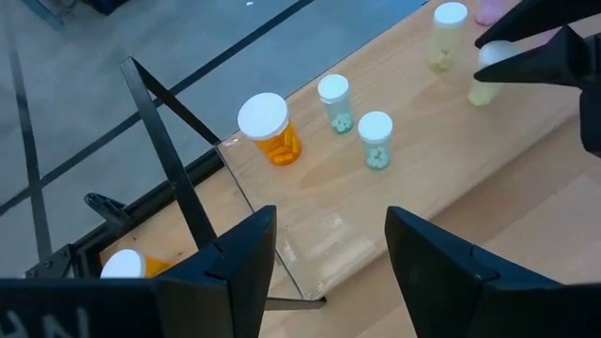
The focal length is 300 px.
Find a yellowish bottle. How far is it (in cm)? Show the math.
Pixel: (445, 38)
Opposite edges: (432, 34), (461, 40)
Size in pixels = sqrt((461 - 432)^2 + (40 - 34)^2) = 30 px
Actual size ≈ 2.6 cm
Depth = focal length * actual size / size in pixels = 300 * 2.6 / 30 = 26.0 cm
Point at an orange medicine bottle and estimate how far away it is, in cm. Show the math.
Pixel: (264, 115)
Opposite edges: (249, 138), (290, 122)
Size in pixels = sqrt((290 - 249)^2 + (138 - 122)^2) = 44 px
Actual size ≈ 3.8 cm
Depth = focal length * actual size / size in pixels = 300 * 3.8 / 44 = 25.9 cm
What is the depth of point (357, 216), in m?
0.27
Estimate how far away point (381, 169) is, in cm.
28.5
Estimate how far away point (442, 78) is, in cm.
30.8
